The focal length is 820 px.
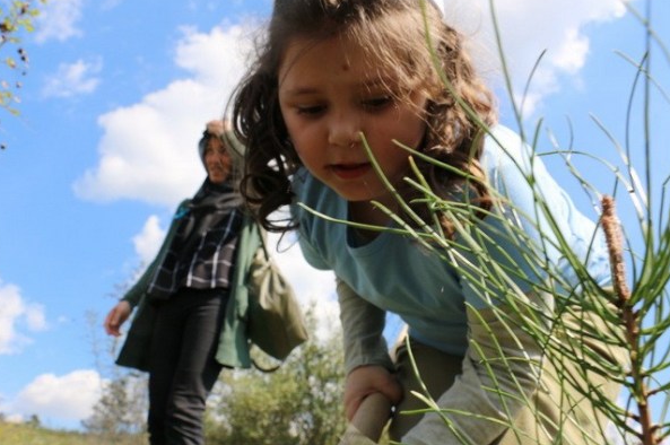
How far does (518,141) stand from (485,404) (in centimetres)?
51

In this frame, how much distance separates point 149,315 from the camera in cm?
373

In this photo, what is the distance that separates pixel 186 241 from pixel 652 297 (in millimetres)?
3262

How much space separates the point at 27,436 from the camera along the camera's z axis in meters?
6.07

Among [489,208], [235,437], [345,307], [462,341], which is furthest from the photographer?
[235,437]

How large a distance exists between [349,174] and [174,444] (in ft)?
7.41

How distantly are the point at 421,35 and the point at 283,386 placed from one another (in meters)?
9.94

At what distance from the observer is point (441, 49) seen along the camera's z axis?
5.39ft

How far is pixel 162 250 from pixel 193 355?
60cm

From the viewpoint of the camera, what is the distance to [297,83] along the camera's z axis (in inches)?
58.7

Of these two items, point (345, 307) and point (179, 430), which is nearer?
point (345, 307)

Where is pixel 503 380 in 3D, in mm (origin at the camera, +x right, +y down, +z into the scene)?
(293, 274, 1433)

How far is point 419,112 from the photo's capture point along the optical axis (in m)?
1.47

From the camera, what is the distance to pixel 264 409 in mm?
10940

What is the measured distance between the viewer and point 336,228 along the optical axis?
6.17 feet

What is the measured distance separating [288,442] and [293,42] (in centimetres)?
997

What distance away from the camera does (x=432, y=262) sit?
1.63 m

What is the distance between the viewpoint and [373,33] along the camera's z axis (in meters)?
1.52

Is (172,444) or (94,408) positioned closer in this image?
(172,444)

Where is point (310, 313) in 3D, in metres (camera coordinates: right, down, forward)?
(-0.34, 1.25, 11.27)

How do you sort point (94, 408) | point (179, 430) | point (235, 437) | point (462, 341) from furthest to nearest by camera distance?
point (235, 437) > point (94, 408) > point (179, 430) > point (462, 341)

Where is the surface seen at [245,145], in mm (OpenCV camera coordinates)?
(-224, -194, 2051)

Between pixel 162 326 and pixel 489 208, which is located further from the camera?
pixel 162 326
